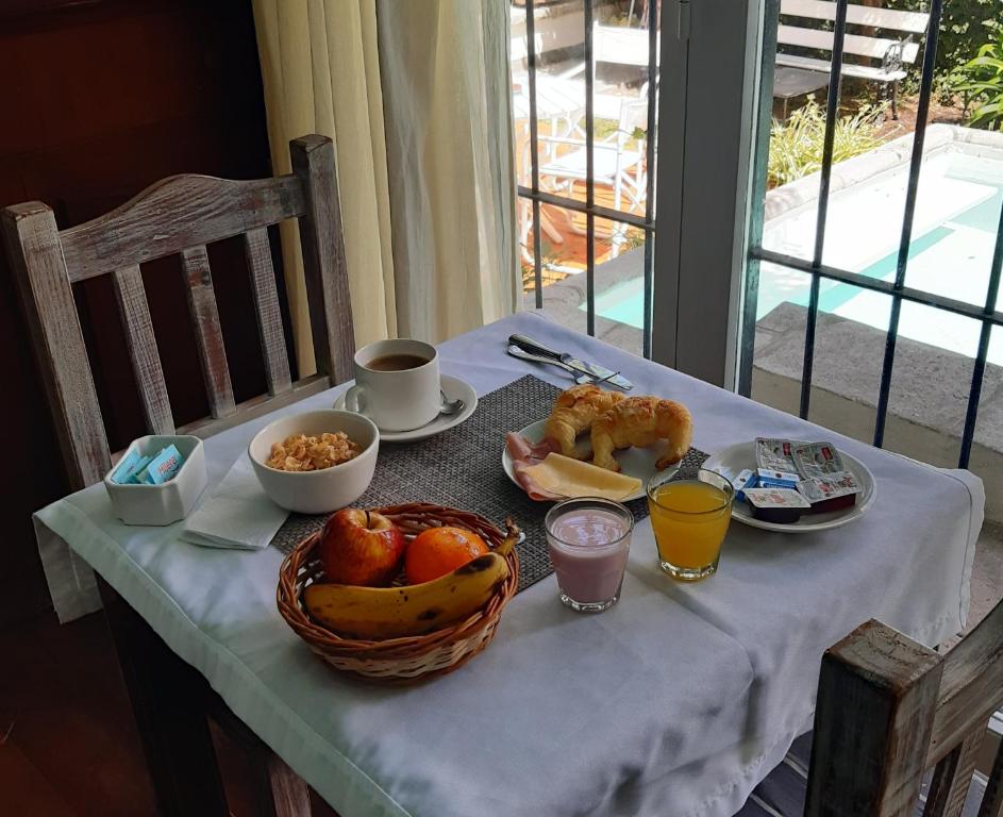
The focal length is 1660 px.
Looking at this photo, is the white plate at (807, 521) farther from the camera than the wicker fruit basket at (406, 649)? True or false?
true
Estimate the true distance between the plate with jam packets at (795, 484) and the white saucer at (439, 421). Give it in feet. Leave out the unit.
1.2
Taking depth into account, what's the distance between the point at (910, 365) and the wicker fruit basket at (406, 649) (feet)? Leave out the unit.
3.1
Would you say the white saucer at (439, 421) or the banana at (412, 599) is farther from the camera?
white saucer
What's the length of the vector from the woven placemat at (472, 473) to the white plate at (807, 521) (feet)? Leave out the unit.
1.0
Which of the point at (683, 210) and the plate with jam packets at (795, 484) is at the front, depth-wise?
plate with jam packets at (795, 484)
